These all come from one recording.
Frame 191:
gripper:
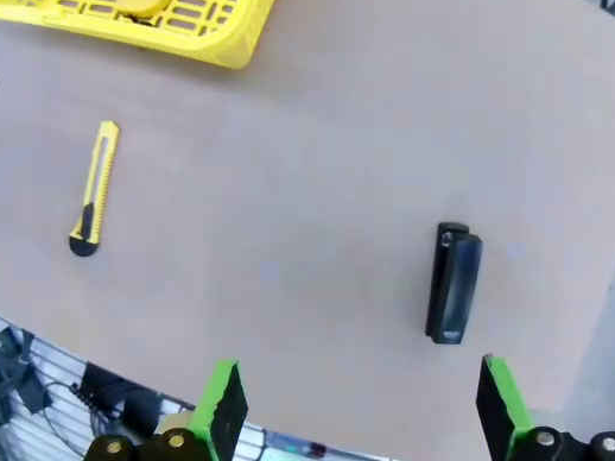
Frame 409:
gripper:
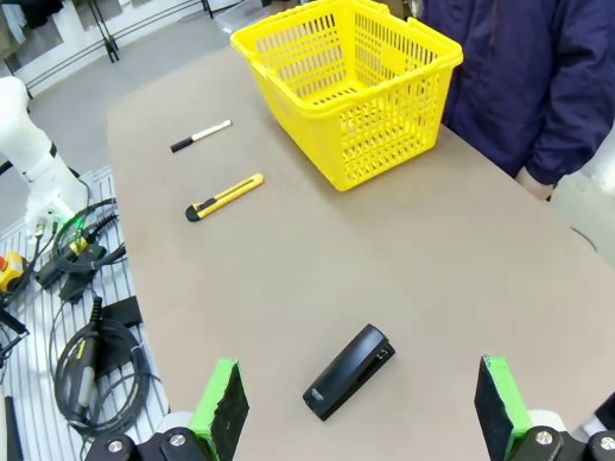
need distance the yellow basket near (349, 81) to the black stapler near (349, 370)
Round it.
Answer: About 62 centimetres, straight-line.
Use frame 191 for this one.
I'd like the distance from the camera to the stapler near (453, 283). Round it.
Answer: Looks like 39 centimetres.
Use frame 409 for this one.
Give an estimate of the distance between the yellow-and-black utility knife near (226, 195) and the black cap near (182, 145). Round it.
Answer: Just about 22 centimetres.
